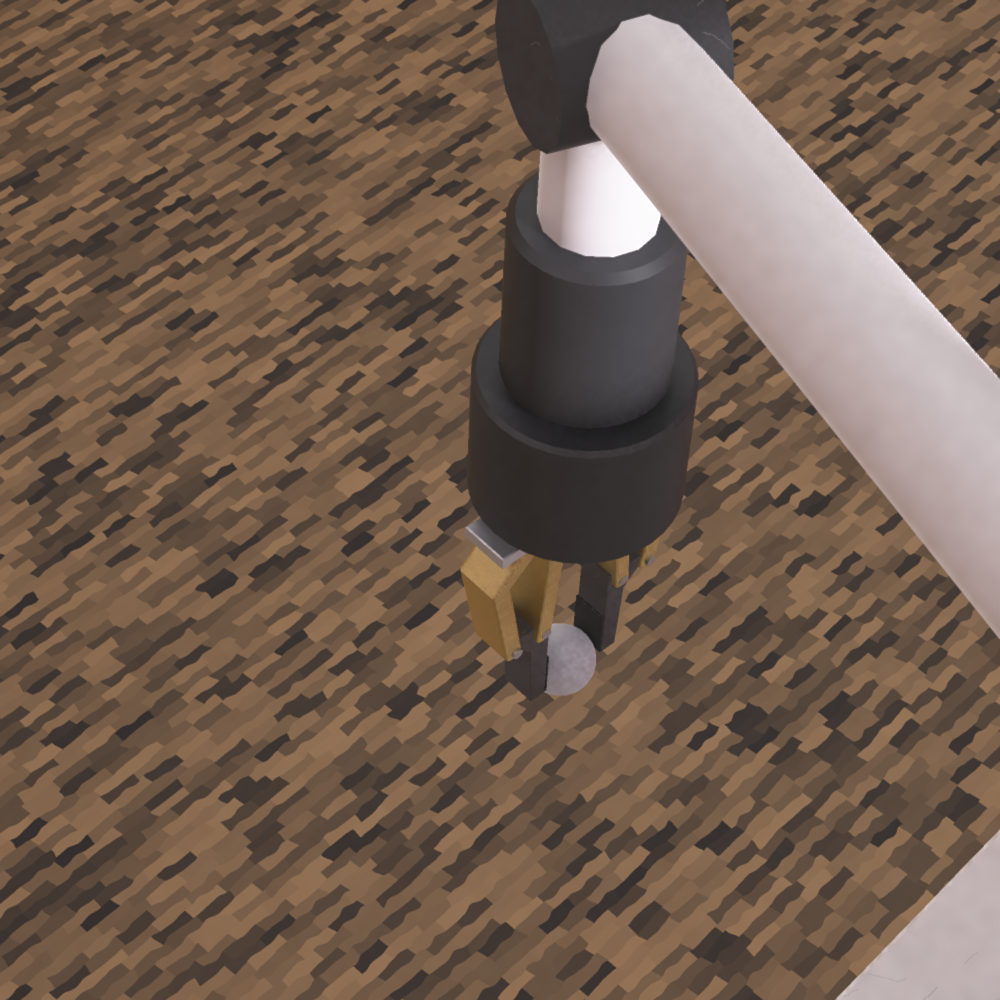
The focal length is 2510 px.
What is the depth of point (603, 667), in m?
2.28
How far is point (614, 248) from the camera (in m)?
0.82
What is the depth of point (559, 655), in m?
1.00
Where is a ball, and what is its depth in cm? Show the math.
Location: (569, 660)
Edges: (568, 694), (573, 626)
Apparent size = sqrt((573 - 568)**2 + (694 - 626)**2) = 68 px
Actual size ~ 2.7 cm
Distance from the camera = focal length * actual size / apparent size = 2510 * 2.7 / 68 = 99.7 cm
